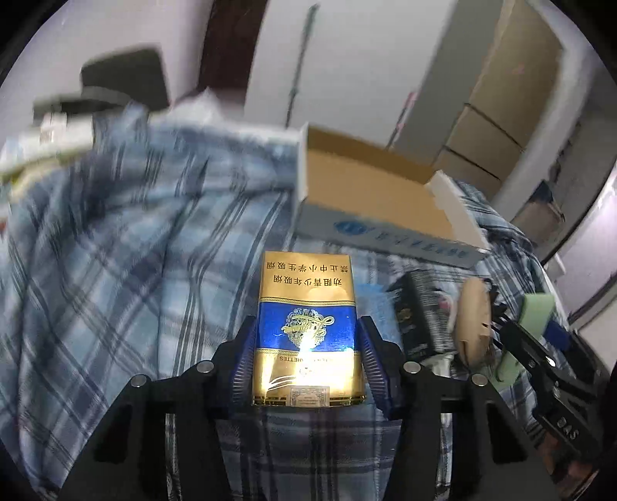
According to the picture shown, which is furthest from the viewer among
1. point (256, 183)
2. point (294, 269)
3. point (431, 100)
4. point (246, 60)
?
point (246, 60)

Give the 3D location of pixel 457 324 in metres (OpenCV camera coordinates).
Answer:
(0.113, 0.049, 0.149)

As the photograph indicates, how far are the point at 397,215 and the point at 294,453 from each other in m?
0.273

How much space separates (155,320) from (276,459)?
0.114 meters

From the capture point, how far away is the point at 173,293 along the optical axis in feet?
0.479

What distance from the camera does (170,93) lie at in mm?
2084

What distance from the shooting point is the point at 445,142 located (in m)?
0.863

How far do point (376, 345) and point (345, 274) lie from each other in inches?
1.94

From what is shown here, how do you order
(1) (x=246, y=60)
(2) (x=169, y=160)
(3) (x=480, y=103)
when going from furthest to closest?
(1) (x=246, y=60)
(3) (x=480, y=103)
(2) (x=169, y=160)

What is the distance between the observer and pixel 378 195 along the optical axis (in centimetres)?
29.8

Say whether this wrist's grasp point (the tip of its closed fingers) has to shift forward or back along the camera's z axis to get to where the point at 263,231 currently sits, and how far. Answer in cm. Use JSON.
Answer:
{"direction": "forward", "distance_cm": 7.7}

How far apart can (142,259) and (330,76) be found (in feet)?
4.416

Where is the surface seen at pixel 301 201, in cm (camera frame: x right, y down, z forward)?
(-0.5, -4.7, 18.8)

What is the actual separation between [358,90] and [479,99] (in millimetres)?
680

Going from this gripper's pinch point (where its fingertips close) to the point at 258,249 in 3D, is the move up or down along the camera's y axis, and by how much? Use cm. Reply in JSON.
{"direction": "up", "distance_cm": 4.4}

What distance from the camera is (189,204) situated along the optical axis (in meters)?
0.191

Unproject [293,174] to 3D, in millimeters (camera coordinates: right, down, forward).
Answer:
(-17, -103, 273)

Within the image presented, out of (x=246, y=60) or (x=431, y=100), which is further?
(x=246, y=60)

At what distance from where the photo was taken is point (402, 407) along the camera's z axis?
6.1 centimetres

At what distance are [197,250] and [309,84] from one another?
1.299 m

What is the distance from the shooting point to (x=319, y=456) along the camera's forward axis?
103mm

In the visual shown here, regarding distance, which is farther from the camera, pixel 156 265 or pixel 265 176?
pixel 265 176

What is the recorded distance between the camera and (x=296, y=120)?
1.205 metres

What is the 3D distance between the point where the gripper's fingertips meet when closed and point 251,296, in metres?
0.053

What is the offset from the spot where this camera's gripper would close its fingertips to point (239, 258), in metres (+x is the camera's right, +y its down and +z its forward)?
(-0.052, -0.036, 0.045)

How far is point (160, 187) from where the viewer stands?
0.587 feet
